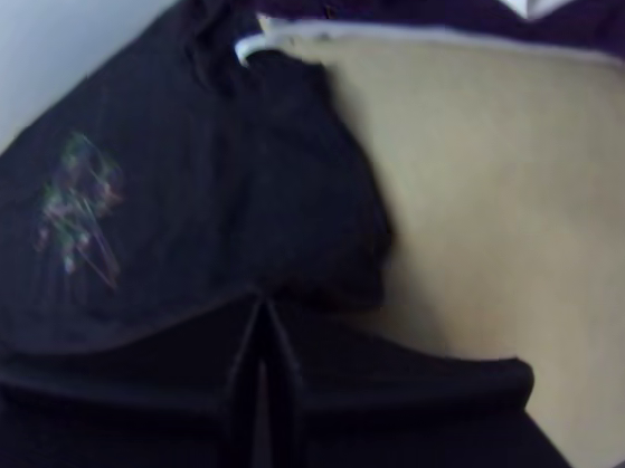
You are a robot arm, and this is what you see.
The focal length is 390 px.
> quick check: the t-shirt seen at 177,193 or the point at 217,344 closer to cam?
The point at 217,344
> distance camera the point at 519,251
17.3 centimeters
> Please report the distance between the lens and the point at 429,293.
18.7 centimeters
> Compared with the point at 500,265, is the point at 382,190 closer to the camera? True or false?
False
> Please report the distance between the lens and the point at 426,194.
20.1 centimeters
